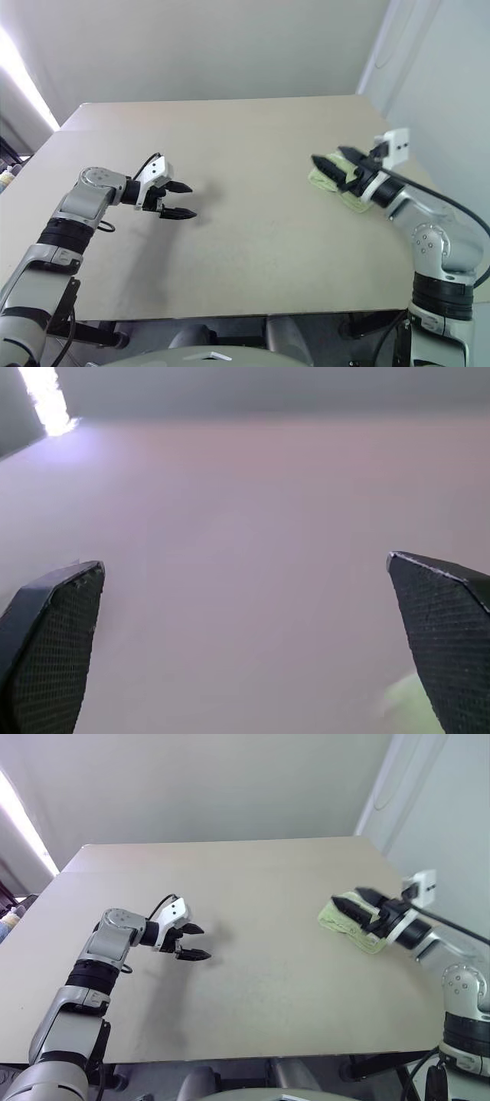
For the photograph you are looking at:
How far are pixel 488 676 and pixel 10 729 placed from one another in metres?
0.07

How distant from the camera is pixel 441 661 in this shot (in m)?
0.08

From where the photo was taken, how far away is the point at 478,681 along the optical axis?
0.241ft

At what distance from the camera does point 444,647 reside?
0.272ft

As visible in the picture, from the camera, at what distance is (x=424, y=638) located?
91 mm

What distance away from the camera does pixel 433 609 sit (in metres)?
0.09

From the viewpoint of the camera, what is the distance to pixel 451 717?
0.266 feet

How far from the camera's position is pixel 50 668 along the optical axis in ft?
0.22

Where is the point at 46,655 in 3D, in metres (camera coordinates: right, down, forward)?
(-0.033, 0.017, 0.066)

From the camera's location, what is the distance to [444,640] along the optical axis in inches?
3.26

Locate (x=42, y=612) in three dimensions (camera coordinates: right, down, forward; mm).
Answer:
(-33, 10, 66)

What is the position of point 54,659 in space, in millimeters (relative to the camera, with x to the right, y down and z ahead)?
(-33, 19, 69)

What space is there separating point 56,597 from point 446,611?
0.236ft

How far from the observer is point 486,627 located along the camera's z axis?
7.1cm
